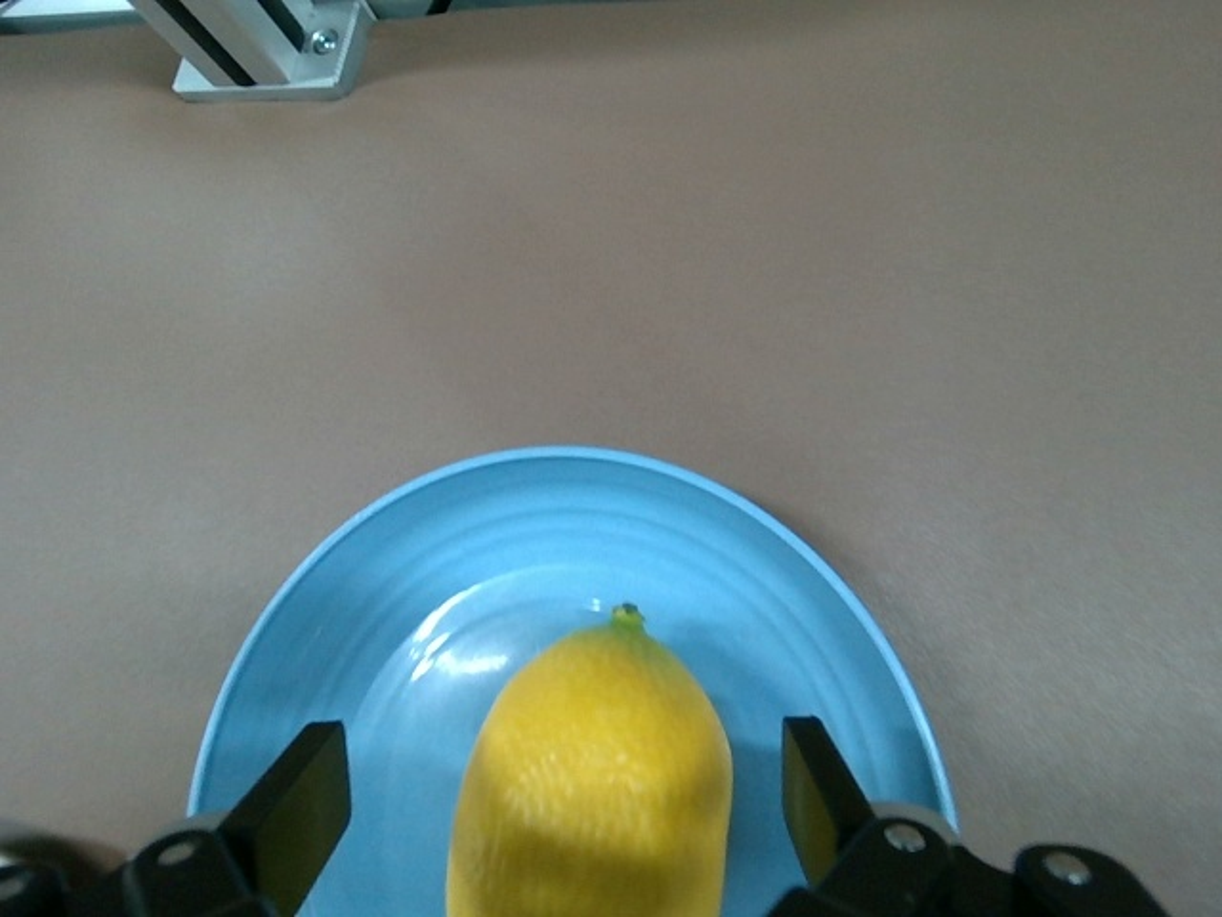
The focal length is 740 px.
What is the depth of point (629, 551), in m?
0.208
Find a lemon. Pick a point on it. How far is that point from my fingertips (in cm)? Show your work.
Where the fingertips would meet: at (566, 730), depth ≈ 16.4 cm
Lemon: at (590, 772), depth ≈ 14.6 cm
Forward = object depth - fingertip depth = 14.6 - 16.4 = -1.8 cm
Right of the fingertips ≈ 0.6 cm
Down from the fingertips ≈ 0.2 cm
Distance = √(forward² + right² + down²) = √((-1.8)² + 0.6² + 0.2²) = 1.9 cm
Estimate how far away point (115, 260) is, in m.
0.300
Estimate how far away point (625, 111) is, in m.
0.261
